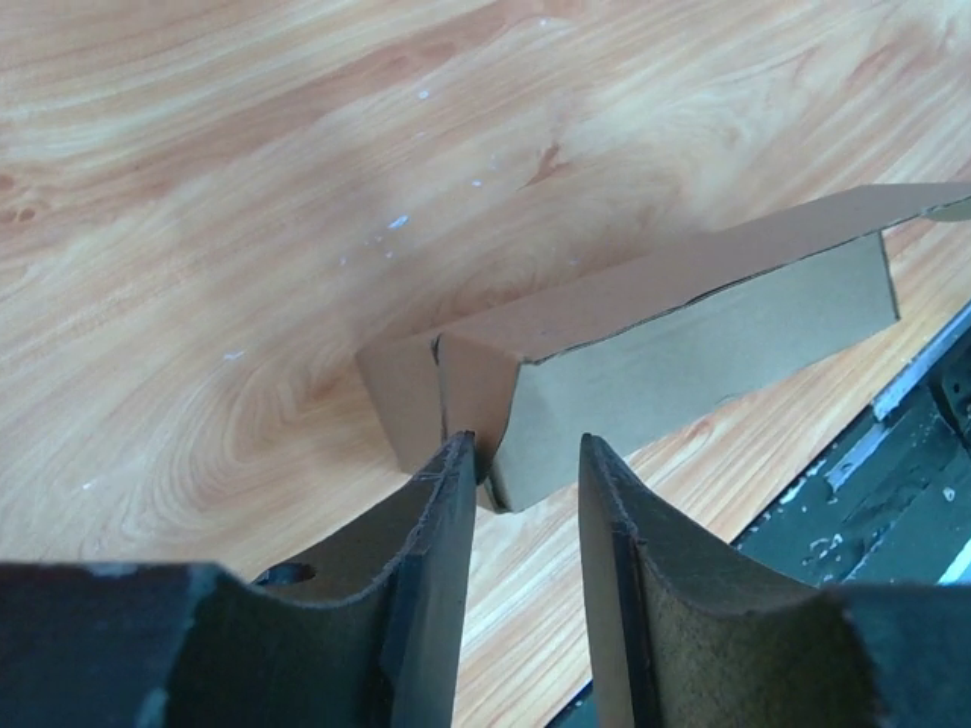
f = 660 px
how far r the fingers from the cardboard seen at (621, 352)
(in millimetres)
The cardboard lies roughly 43 millimeters from the fingertips.
